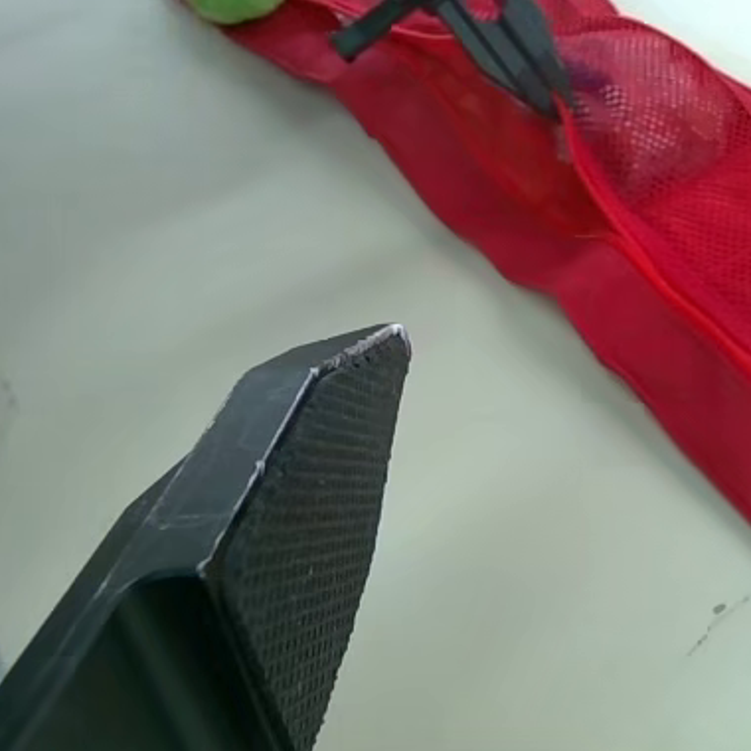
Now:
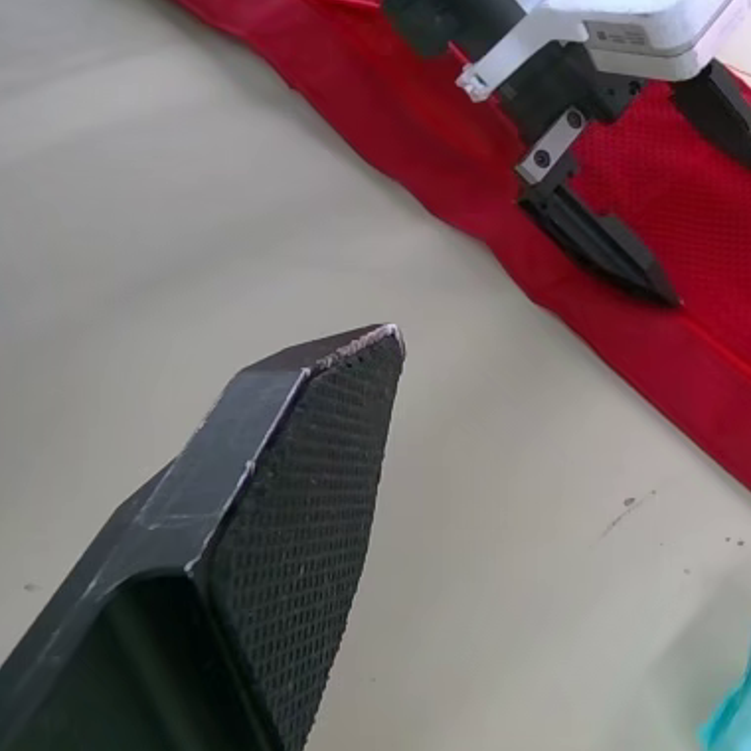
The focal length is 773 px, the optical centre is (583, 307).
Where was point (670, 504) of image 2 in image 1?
[745, 612]
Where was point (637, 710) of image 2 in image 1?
out of view
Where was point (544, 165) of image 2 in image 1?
moved
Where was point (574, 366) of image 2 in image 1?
[645, 450]
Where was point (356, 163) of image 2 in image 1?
[430, 222]
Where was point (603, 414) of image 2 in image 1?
[675, 505]
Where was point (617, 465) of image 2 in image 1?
[689, 563]
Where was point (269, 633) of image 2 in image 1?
on the gripper
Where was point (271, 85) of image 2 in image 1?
[350, 140]
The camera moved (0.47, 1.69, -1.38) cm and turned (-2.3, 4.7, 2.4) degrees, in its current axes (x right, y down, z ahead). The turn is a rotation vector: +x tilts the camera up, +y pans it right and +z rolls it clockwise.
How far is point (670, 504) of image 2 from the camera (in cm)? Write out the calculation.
In image 1: (745, 612)
Lens distortion: small
With the camera's turn undone = (745, 612) rotated by (2.3, -4.7, -2.4) degrees = (689, 567)
Shift in y = 567 - 504 = 63 px
Pixels from centre = 567 - 307 = 260 px
Depth = (focal length · move down - pixels from centre · move ahead) / shift = (773 · 1.69 - 260 · (-1.38)) / 63 = (1306.37 - (-358.8)) / 63 = 1665.17 / 63 = 26.4 cm
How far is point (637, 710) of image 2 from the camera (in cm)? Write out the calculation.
In image 1: out of view, so can't triangulate
Depth by eye ≈ 21.7 cm
